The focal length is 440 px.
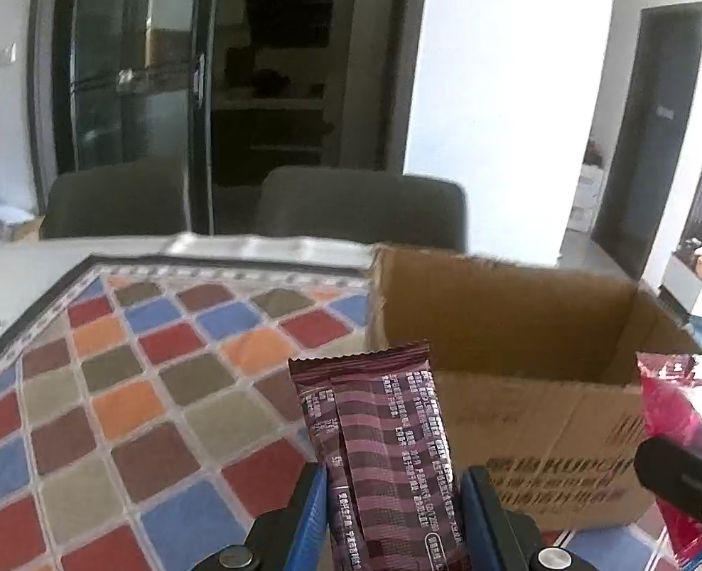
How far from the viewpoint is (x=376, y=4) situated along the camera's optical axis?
1.286m

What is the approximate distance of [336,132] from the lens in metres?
1.616

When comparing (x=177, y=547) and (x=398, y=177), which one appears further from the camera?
(x=398, y=177)

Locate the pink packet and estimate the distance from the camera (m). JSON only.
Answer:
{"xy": [680, 422], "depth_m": 0.105}

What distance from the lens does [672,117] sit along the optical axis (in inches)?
88.93

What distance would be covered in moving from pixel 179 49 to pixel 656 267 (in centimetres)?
280.1

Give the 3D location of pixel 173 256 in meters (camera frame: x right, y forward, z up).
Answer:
(-0.287, 0.669, 0.056)

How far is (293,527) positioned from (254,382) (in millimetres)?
338

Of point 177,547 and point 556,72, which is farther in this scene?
point 556,72

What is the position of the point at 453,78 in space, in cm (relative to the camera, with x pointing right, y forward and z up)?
(30.0, 124.4, 66.3)

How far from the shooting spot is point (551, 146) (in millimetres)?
1304

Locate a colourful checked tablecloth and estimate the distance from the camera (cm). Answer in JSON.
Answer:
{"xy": [66, 450], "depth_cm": 30.9}

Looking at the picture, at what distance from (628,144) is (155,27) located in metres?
3.246

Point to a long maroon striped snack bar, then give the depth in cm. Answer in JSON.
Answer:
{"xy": [389, 493], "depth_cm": 10.5}

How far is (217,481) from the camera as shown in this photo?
30.0 cm

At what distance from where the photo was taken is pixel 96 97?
1.471m

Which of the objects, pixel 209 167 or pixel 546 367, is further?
pixel 209 167

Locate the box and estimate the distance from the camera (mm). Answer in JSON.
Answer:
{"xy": [540, 436], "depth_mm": 207}

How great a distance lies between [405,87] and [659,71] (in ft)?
8.620

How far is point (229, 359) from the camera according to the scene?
43.6cm

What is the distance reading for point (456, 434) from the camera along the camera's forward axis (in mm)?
209
